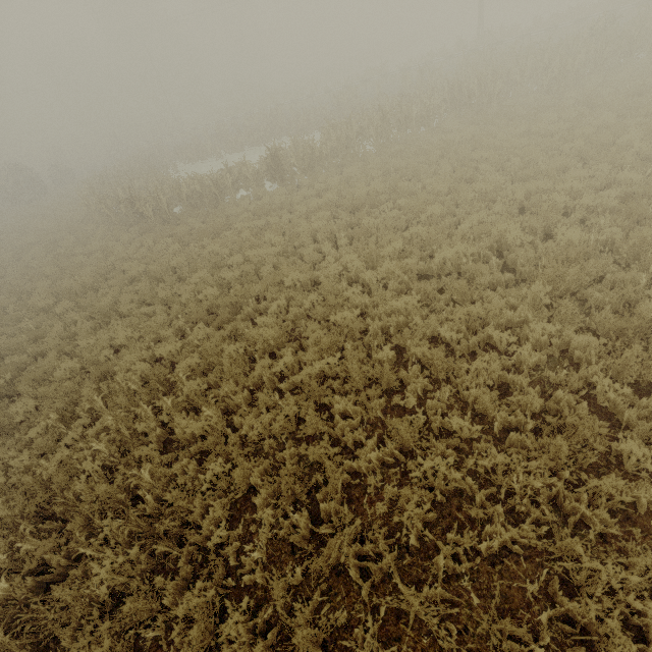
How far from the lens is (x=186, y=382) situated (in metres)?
6.44

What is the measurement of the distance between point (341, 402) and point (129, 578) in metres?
3.89

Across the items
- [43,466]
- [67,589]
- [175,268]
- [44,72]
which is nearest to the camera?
[67,589]

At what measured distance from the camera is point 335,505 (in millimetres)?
4035

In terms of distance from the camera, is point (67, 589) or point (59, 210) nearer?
point (67, 589)

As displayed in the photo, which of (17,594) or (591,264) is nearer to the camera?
(17,594)

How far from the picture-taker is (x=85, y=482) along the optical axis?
19.4 feet

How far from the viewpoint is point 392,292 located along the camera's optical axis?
7.45 m

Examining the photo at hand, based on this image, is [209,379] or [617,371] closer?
[617,371]

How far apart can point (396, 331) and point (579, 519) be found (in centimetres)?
404

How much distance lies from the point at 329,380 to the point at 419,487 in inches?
90.2

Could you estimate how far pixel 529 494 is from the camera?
402 centimetres

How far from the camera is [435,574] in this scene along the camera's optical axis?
12.7 feet

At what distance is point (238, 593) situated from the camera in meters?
4.24

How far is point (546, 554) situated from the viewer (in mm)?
3768

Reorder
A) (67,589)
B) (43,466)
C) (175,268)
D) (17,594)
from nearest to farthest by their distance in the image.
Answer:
(67,589) → (17,594) → (43,466) → (175,268)

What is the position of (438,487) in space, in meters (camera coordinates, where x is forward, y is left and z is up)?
(4.39, -1.52, -2.17)

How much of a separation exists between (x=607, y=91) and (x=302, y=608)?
20.4 meters

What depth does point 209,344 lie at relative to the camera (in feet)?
24.0
